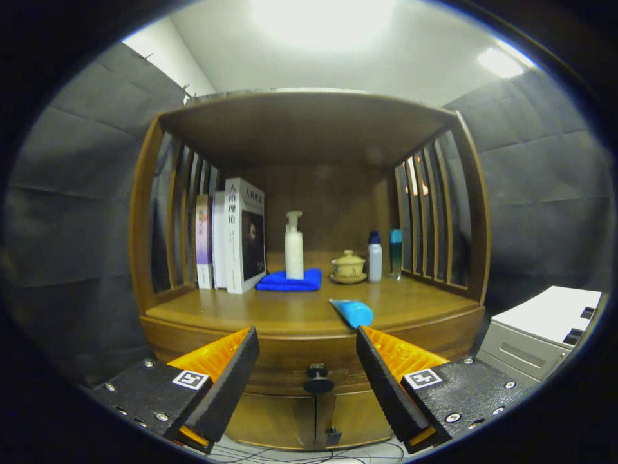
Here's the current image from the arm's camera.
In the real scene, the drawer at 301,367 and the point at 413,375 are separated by 20.2 centimetres, point to point.
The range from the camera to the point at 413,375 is 6.1 centimetres.
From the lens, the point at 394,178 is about 61.1 centimetres away.
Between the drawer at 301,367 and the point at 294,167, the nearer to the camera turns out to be the drawer at 301,367.
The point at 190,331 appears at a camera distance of 21.4 centimetres.
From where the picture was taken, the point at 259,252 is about 50.9 centimetres away.
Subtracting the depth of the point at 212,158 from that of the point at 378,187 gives 11.8 centimetres.
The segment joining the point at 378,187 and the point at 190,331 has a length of 62.1 centimetres.
